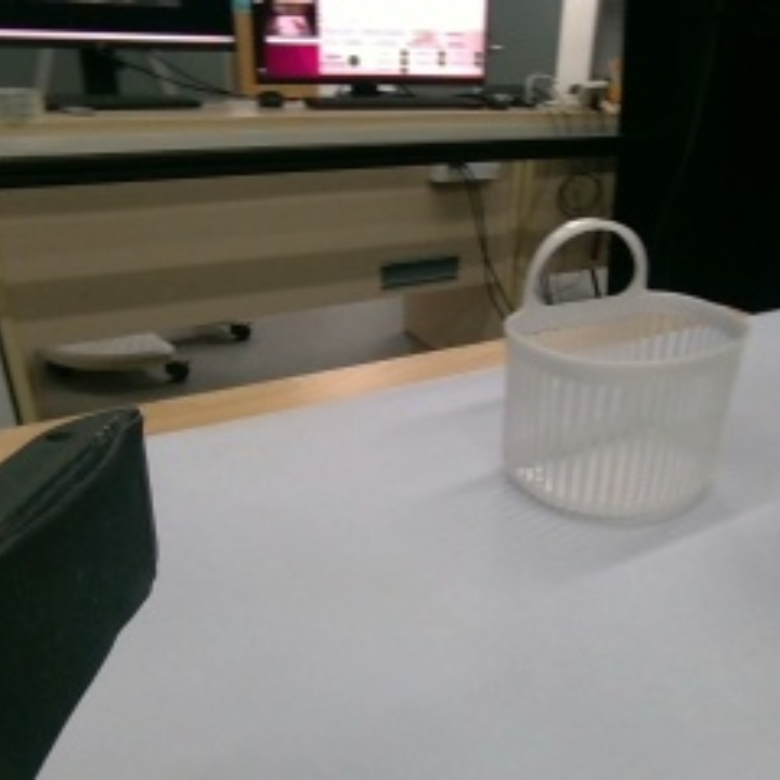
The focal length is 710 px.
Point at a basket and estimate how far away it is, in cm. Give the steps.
Position in the image: (583, 466)
Edges: (509, 346), (727, 400)
Apparent size = √((727 − 509)² + (400 − 346)²) = 225 px
Real size ≈ 11.7 cm
Distance from the camera = focal length × real size / apparent size = 710 × 11.7 / 225 = 36.9 cm
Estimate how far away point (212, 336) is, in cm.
228.1
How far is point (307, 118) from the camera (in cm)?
143.4
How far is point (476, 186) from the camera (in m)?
1.66
